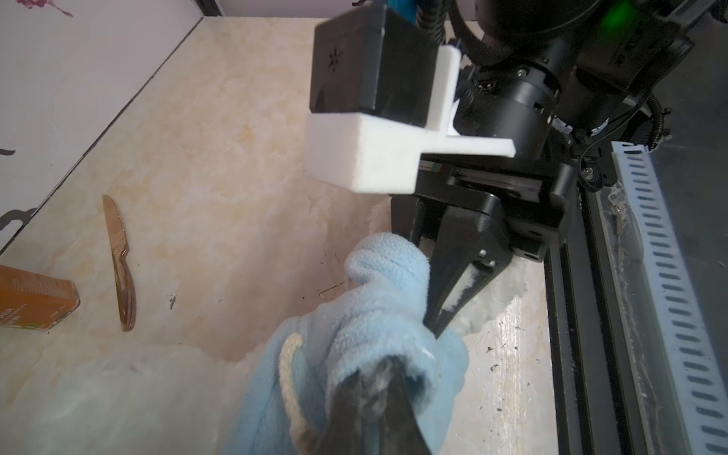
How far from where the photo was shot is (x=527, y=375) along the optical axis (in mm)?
238

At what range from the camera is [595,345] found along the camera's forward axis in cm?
24.3

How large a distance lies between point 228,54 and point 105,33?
208mm

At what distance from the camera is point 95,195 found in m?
0.389

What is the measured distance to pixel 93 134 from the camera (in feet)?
1.517

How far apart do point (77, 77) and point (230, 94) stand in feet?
0.844

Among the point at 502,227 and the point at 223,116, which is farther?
the point at 223,116

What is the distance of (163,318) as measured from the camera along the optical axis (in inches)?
11.54

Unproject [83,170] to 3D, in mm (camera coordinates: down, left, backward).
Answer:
(-70, 466, -416)

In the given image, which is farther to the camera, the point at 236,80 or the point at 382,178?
the point at 236,80

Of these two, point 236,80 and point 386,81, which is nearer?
point 386,81

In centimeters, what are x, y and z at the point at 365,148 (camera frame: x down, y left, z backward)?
(-1.7, 0.1, -6.9)

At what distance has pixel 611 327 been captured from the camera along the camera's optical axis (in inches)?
9.75

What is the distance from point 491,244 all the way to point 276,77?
0.491m

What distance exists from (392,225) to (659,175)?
1.250 ft

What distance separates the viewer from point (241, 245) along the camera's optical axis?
32.5 cm

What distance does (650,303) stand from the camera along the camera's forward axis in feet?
0.821

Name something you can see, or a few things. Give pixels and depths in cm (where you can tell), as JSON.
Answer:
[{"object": "wooden knife", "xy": [120, 264], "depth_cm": 32.7}, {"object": "light blue fleece shirt", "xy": [378, 300]}, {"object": "brown spice jar", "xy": [35, 303]}]
